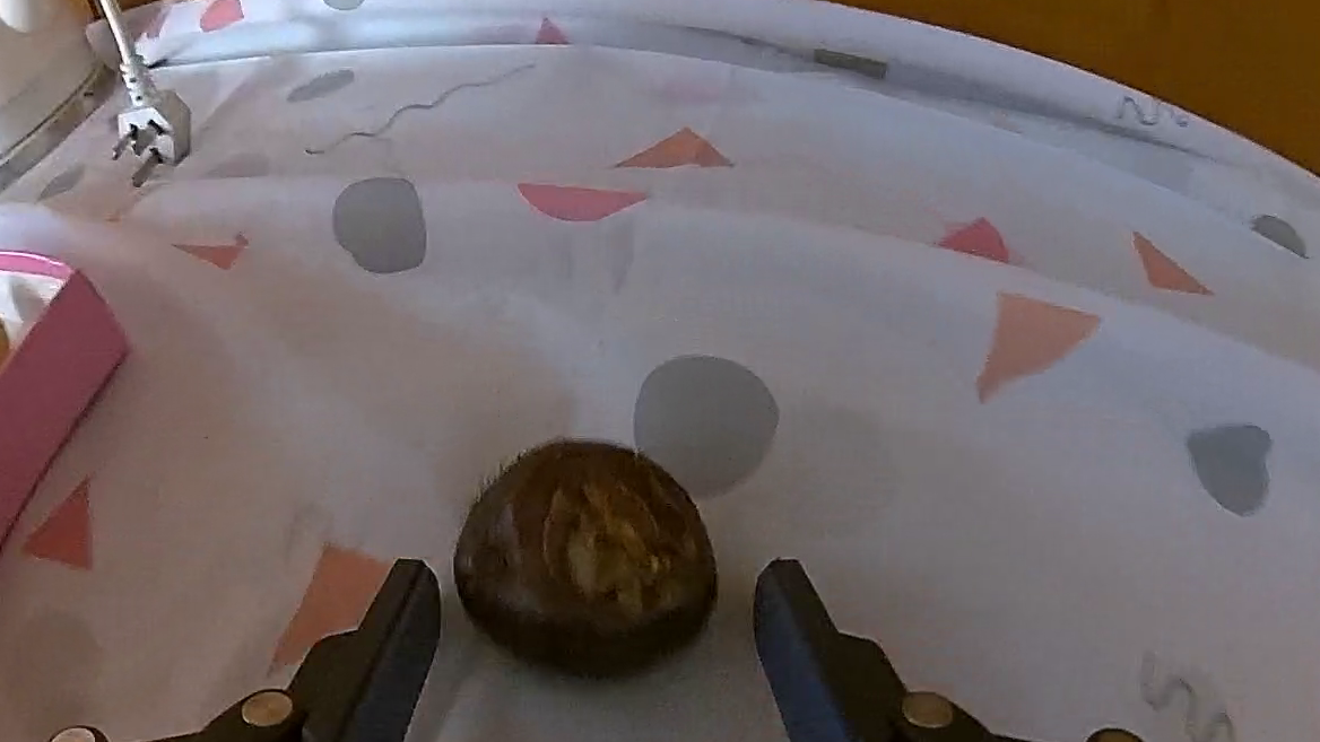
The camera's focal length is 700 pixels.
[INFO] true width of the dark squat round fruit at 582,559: 4.4cm
